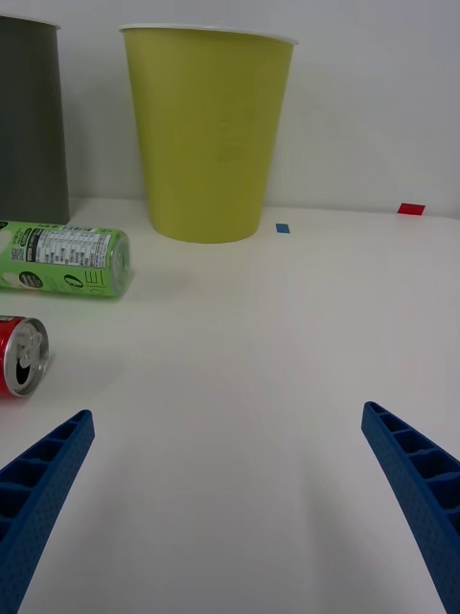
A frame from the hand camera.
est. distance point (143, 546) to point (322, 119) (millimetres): 595
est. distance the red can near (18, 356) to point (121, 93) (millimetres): 469
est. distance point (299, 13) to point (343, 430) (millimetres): 540
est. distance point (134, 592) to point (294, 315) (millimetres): 253
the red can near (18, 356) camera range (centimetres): 24.1
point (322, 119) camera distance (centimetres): 57.4
